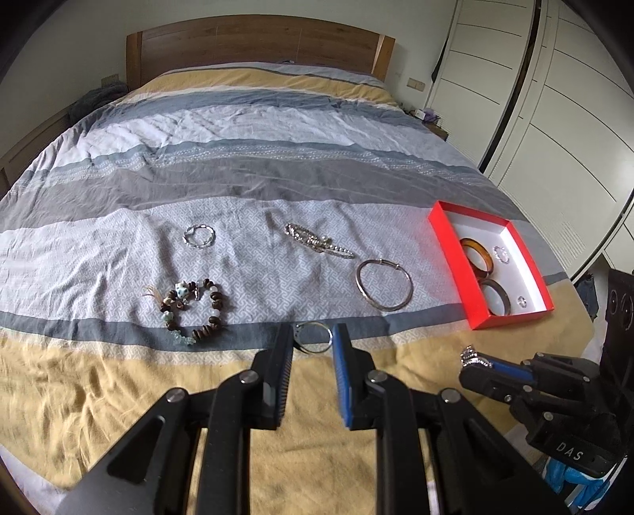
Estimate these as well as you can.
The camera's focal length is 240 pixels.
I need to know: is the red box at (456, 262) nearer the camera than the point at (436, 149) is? Yes.
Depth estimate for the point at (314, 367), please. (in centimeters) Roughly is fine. About 20 cm.
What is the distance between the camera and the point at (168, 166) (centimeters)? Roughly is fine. About 36 cm.
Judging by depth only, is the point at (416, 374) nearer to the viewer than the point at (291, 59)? Yes.
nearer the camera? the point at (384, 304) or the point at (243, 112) The point at (384, 304).
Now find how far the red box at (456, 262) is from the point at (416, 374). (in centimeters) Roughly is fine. About 17 cm.
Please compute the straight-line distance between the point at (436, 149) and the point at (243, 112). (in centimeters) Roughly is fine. About 65 cm.
